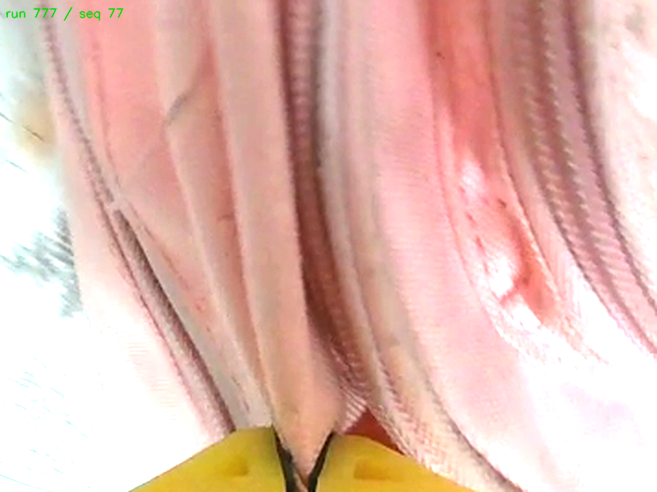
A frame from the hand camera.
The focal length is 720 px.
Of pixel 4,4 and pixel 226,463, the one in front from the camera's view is pixel 226,463.
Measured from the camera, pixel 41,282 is 184 millimetres away.
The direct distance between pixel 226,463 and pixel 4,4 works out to 134 millimetres.
